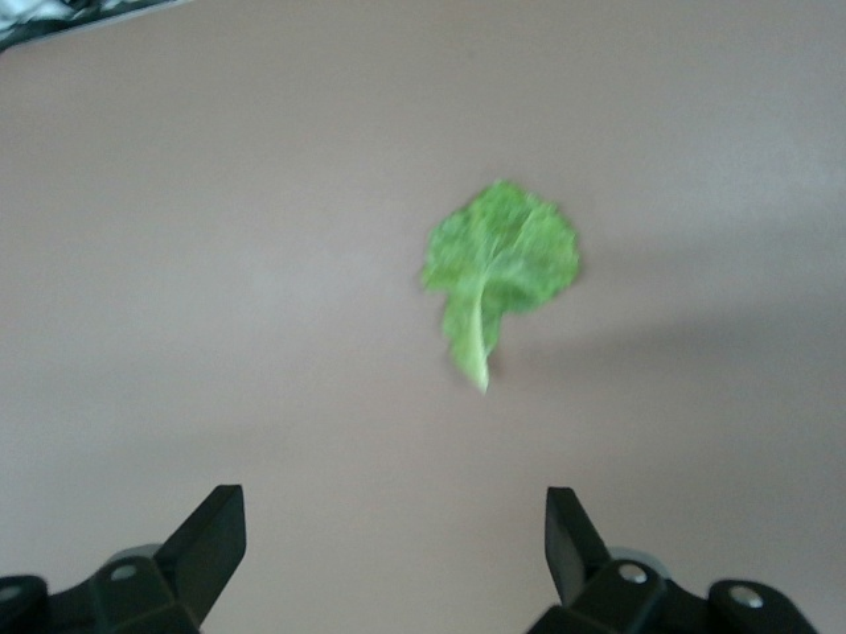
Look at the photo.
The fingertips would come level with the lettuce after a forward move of 27.8 cm.
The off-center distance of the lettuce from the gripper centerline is 7.4 cm right.
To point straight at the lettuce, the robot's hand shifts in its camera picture up.
